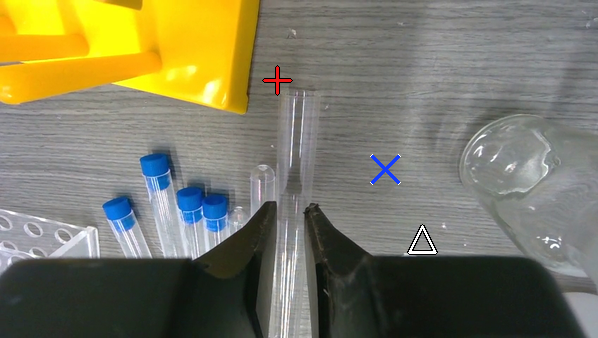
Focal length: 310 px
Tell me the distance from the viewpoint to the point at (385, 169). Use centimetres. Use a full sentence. The depth at the point at (385, 169) is 15.1 centimeters.
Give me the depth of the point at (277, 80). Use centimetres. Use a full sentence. The distance between the lens and the point at (277, 80) is 13.9 centimeters.
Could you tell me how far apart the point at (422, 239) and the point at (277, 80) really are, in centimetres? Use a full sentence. Taking depth into account, the point at (422, 239) and the point at (277, 80) are 11.3 centimeters apart.
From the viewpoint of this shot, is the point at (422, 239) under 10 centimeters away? No
